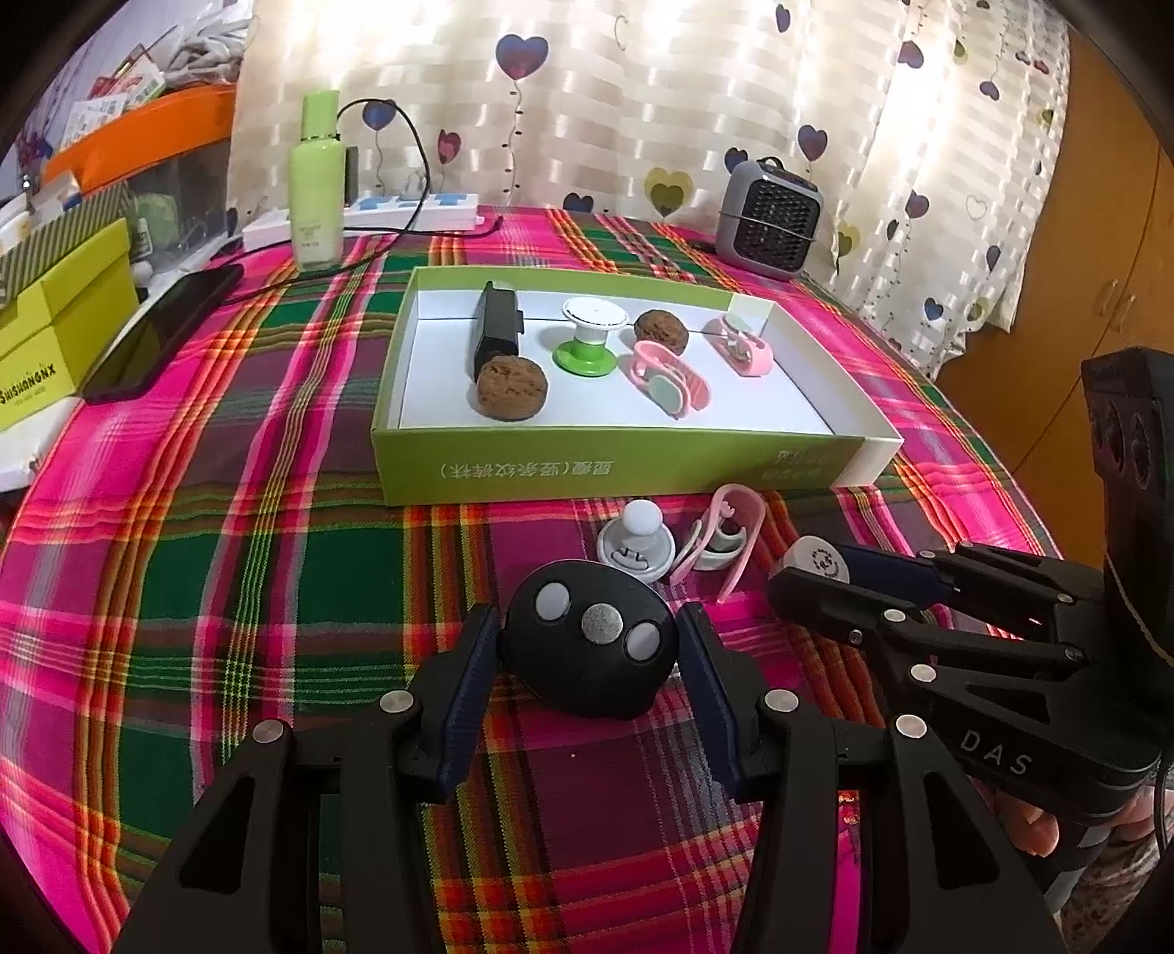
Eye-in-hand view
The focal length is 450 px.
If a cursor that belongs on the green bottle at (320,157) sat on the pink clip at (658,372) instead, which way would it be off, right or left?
right
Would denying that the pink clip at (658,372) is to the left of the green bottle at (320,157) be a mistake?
no
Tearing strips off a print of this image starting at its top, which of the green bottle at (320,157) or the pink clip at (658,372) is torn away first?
the green bottle
